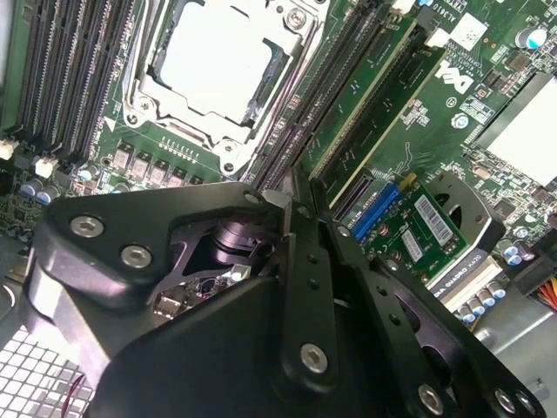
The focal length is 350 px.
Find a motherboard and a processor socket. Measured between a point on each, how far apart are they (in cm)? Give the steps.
Motherboard: at (389, 97), depth ≈ 15.8 cm
Processor socket: at (224, 61), depth ≈ 15.8 cm
Difference across the image ≈ 7.8 cm
Depth difference = 15.8 − 15.8 = 0.0 cm
Distance = √(difference across the image² + depth difference²) = √(7.8² + 0.0²) = 7.8 cm
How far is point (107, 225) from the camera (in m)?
0.08
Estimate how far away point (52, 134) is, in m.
0.18
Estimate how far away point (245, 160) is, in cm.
19.0
